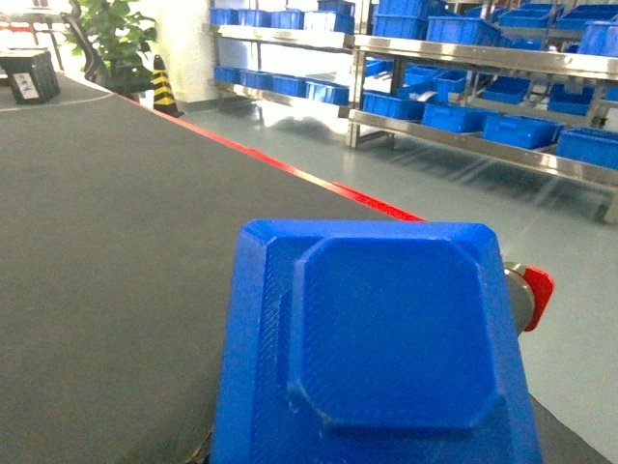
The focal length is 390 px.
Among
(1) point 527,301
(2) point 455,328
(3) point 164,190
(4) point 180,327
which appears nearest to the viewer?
(2) point 455,328

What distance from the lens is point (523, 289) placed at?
0.470 meters

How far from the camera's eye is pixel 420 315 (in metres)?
0.063

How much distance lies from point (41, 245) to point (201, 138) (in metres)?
0.500

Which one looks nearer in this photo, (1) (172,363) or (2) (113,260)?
(1) (172,363)

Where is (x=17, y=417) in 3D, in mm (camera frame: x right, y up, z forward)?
(-227, -133, 295)

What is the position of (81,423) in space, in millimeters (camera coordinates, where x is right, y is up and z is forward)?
(-178, -137, 293)

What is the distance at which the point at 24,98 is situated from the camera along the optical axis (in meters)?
1.154

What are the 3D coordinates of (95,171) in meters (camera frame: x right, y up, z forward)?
(-0.428, 0.136, 0.749)

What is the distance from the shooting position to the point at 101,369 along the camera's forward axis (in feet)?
1.103

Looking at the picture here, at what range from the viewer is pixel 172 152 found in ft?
2.794

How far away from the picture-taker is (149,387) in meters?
0.323

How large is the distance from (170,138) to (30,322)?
0.642 meters

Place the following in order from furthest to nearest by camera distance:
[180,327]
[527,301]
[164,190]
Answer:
1. [164,190]
2. [527,301]
3. [180,327]

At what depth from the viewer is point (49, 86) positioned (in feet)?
4.038

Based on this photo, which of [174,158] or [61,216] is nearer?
[61,216]

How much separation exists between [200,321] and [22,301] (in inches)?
7.60

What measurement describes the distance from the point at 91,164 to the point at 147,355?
580 mm

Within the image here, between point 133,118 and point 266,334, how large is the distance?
1175mm

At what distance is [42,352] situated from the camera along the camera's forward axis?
35.0 centimetres

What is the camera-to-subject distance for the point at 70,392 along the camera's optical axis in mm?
315

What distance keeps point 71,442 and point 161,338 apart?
0.108 meters

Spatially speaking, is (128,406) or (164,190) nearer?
(128,406)
